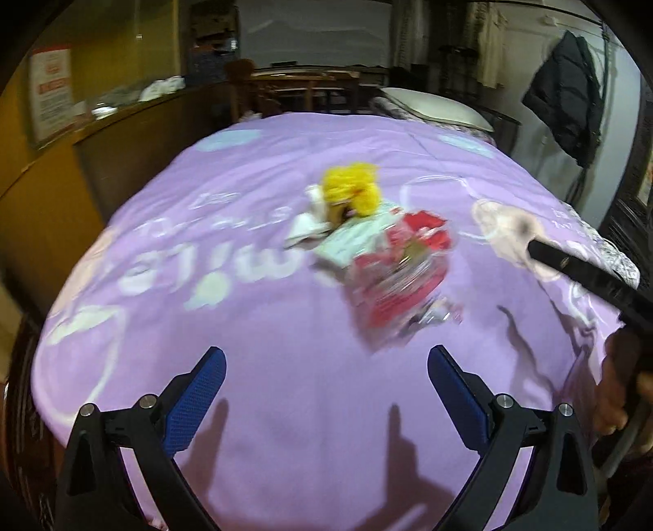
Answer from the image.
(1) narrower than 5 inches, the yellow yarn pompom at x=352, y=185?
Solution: Yes
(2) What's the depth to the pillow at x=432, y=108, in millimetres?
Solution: ~1074 millimetres
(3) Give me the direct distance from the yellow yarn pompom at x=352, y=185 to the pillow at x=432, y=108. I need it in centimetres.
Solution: ~134.2 centimetres
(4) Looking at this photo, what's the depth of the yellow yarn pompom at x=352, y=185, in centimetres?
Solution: ~20.7 centimetres
